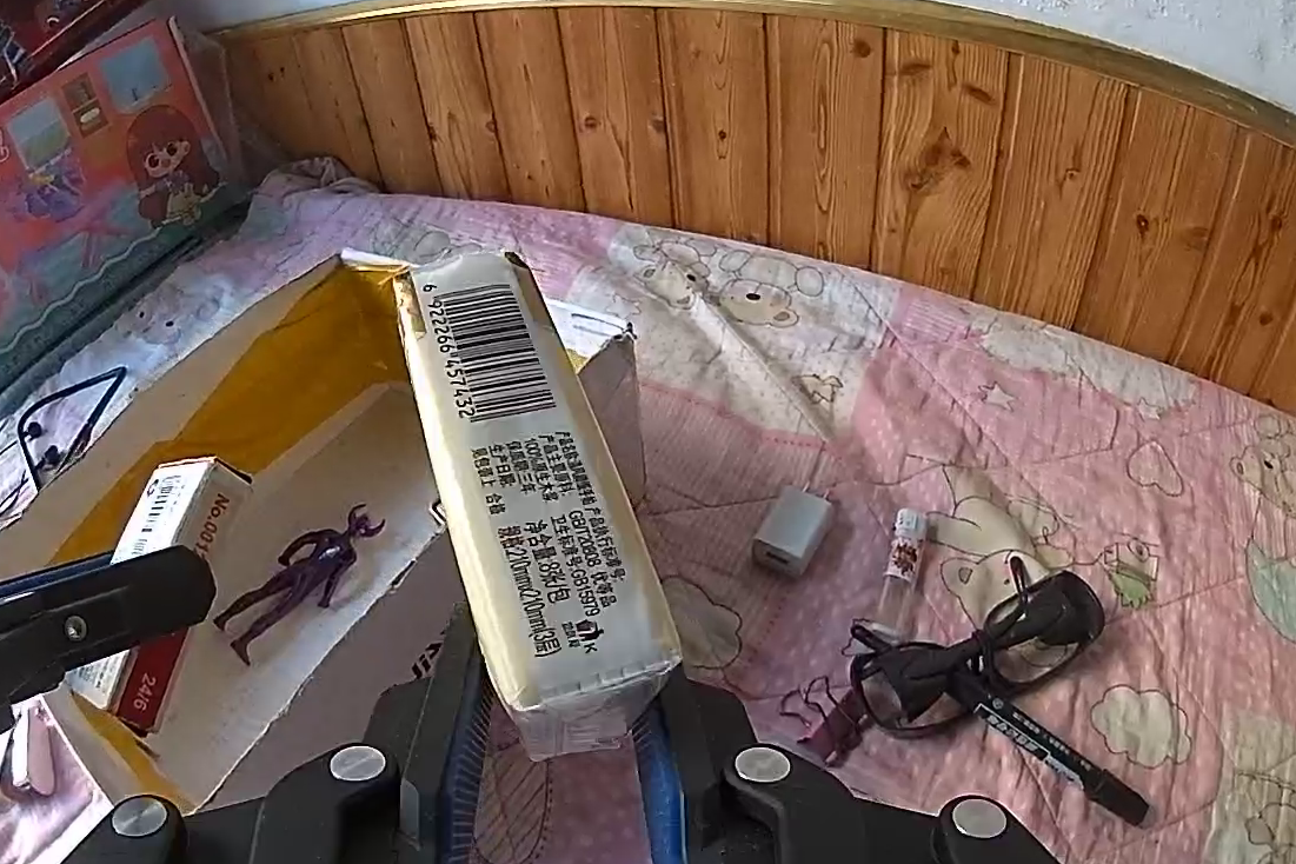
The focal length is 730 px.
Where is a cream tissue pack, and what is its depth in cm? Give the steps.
Position in the image: (534, 490)
Opposite edges: (447, 527), (619, 473)
Size in pixels = √((619 - 447)² + (527 - 473)²) = 180 px
Physical size ≈ 2.5 cm
Depth = focal length · physical size / size in pixels = 730 · 2.5 / 180 = 10.1 cm
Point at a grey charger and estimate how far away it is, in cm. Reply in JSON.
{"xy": [792, 529], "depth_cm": 36.6}
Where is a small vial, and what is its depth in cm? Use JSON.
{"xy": [904, 560], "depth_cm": 34.9}
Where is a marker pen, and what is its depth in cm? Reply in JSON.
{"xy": [1057, 755], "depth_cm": 24.9}
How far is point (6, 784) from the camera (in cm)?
30.1
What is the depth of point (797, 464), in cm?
41.8
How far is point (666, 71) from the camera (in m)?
0.53
